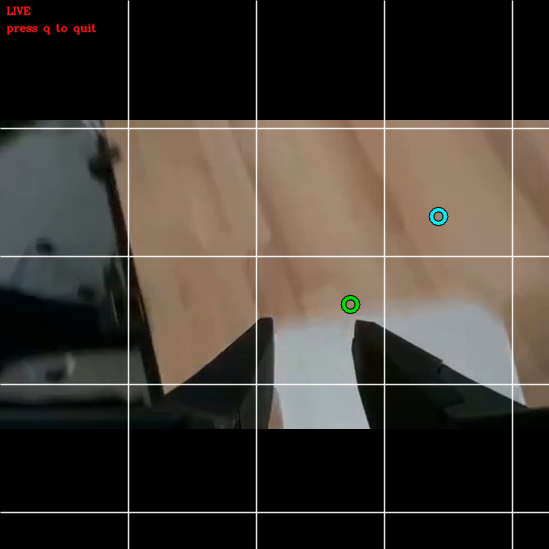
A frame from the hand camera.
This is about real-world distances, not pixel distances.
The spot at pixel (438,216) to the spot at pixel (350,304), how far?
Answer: Straight line: 12.9 cm.
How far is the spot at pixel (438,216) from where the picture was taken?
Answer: It's 37.1 cm away.
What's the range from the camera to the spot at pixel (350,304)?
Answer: The spot at pixel (350,304) sits about 38.5 cm away.
